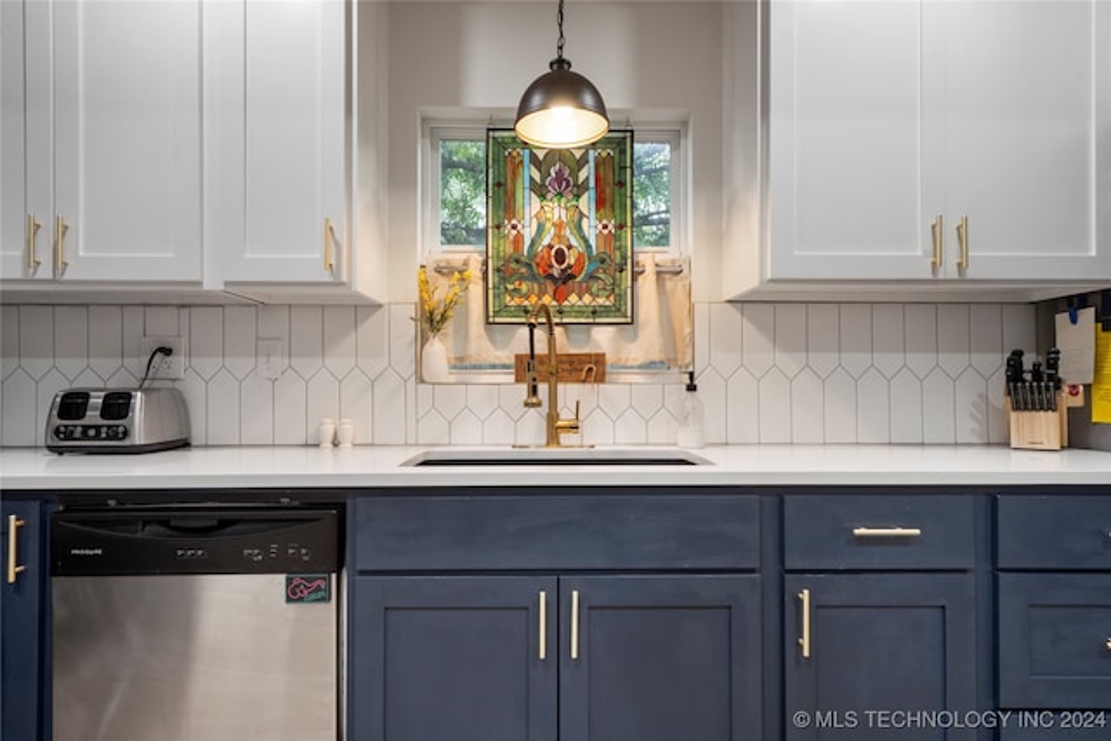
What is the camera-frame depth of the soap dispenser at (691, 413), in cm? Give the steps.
Edges: (692, 369), (692, 448)
Physical size parallel to the image plane ~ 24.1 cm
Size in pixels = 448 - 369 = 79 px
Focal length ~ 670 px
Depth = focal length * physical size / size in pixels = 670 * 24.1 / 79 = 204.4 cm
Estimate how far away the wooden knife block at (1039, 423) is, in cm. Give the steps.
Edges: (1007, 420), (1067, 420)
Physical size parallel to the image plane ~ 17.4 cm
Size in pixels = 1067 - 1007 = 60 px
Depth = focal length * physical size / size in pixels = 670 * 17.4 / 60 = 194.3 cm
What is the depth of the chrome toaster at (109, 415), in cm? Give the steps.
Edges: (45, 424), (190, 421)
Physical size parallel to the image plane ~ 39.0 cm
Size in pixels = sqrt((190 - 45)**2 + (424 - 421)**2) = 145 px
Depth = focal length * physical size / size in pixels = 670 * 39.0 / 145 = 180.2 cm
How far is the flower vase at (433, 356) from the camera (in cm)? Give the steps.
Edges: (432, 336), (436, 383)
Physical size parallel to the image plane ~ 14.4 cm
Size in pixels = sqrt((436 - 432)**2 + (383 - 336)**2) = 47 px
Depth = focal length * physical size / size in pixels = 670 * 14.4 / 47 = 205.3 cm
